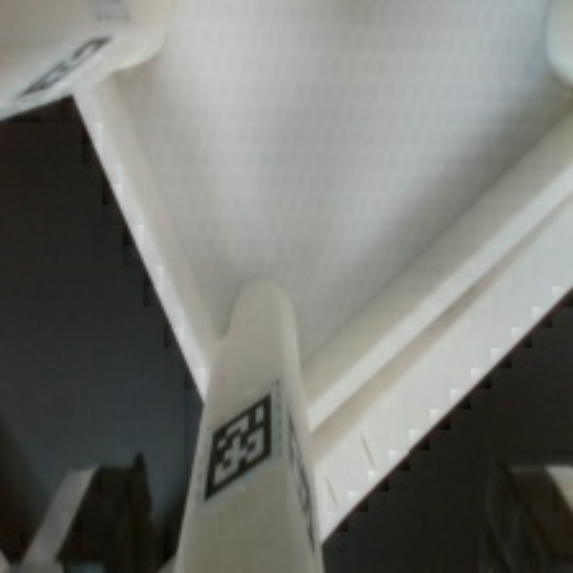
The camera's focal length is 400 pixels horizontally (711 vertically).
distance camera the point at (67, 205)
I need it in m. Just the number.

0.186

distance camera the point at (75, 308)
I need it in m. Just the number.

0.195

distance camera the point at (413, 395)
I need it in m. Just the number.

0.179

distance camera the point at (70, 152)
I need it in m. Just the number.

0.181

